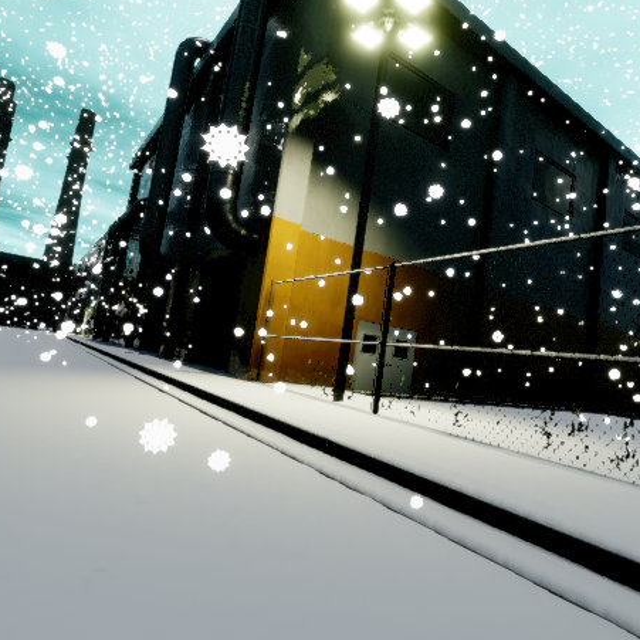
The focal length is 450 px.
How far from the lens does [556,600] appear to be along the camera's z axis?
8.12ft

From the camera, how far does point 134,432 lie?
602 centimetres

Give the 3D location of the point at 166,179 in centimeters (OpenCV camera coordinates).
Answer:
(-746, -707, 2349)

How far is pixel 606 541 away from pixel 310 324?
1263 centimetres

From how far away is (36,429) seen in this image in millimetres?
5574

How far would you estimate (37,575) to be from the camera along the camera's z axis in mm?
2374

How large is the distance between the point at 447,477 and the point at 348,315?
6.83 metres

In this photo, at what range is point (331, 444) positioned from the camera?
5.46m

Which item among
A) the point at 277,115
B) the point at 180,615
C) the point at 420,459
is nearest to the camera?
the point at 180,615

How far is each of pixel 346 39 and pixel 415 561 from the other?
17292mm

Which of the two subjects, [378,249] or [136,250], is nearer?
[378,249]

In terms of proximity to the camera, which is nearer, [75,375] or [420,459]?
[420,459]

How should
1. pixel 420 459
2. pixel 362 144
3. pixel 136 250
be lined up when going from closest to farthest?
1. pixel 420 459
2. pixel 362 144
3. pixel 136 250

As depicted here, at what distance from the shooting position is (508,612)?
236 cm

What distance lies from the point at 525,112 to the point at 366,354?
15107mm

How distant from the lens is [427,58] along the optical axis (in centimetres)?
1782

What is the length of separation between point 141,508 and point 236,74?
48.3 ft

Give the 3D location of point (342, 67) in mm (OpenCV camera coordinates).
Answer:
(870, -8885, 15714)

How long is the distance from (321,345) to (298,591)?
1296 cm

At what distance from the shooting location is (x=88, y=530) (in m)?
2.95

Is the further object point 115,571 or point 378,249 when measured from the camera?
point 378,249

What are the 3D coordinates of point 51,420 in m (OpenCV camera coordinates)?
(-3.30, 1.24, 6.14)

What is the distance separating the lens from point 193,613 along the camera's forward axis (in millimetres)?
2135
